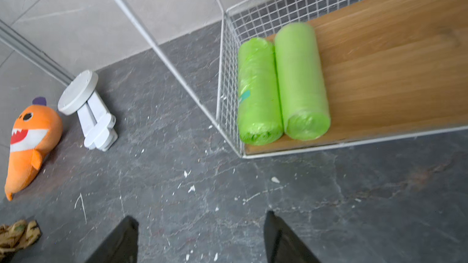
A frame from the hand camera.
Q: Suppose a robot drags the wooden board at (414, 49) a little to the left. Relative to the image, is that toward the centre or away from the centre?
A: Toward the centre.
Q: Sorting detections by x descending, would the wooden board at (414, 49) come before or after an object sitting exactly at the image centre?
A: Before.
